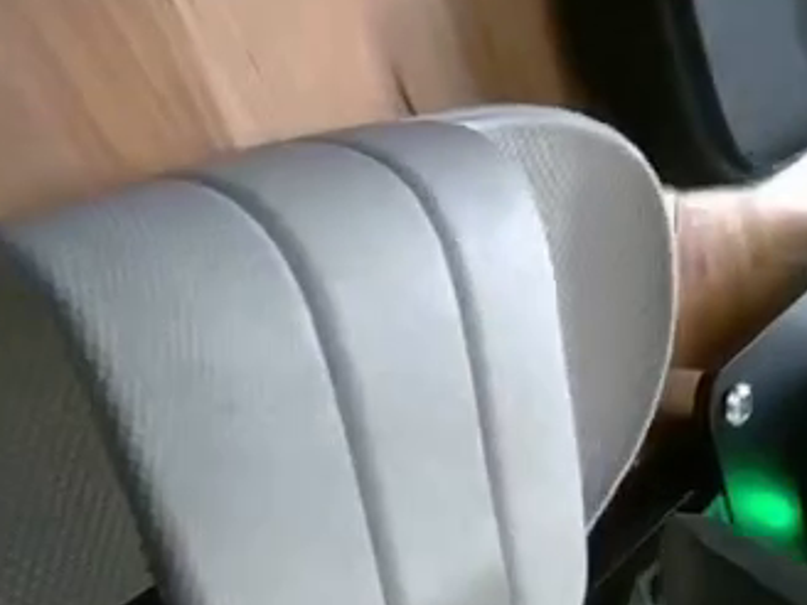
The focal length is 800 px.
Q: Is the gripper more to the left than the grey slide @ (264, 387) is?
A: No
